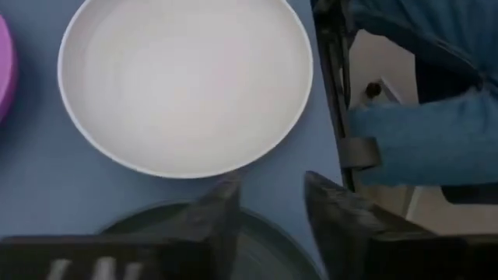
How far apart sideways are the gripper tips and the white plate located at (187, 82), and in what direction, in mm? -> 65 millimeters left
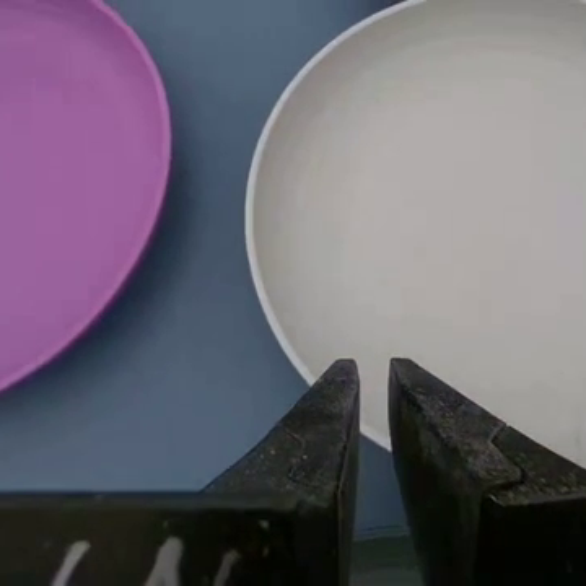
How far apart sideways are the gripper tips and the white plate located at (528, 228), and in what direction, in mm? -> 69 millimeters right
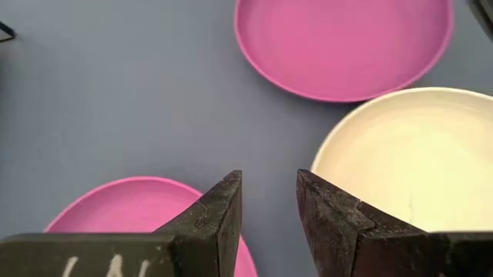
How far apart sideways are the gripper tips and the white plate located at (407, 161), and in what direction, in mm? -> 117 millimeters right
